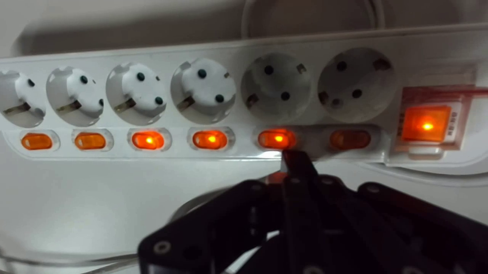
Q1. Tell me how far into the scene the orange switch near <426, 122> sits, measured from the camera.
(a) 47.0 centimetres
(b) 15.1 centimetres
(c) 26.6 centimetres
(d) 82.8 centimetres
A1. (b) 15.1 centimetres

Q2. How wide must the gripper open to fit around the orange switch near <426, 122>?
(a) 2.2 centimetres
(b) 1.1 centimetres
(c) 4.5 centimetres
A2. (a) 2.2 centimetres

